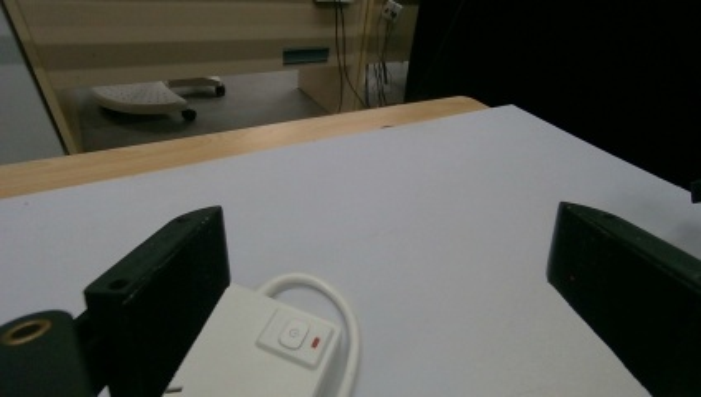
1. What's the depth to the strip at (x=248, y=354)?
19.6 centimetres
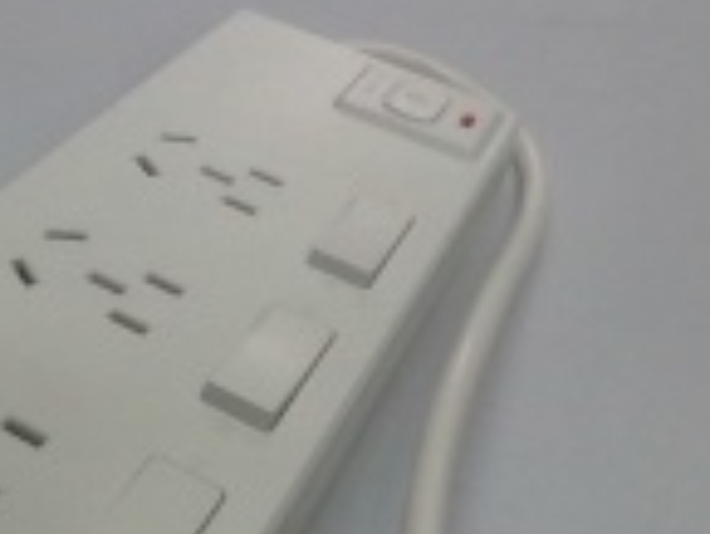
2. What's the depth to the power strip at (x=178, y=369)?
18.8 centimetres
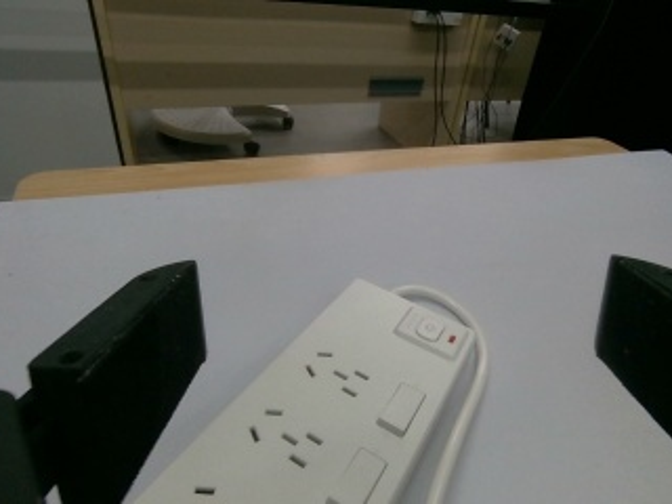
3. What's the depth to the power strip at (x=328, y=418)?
21.4 centimetres
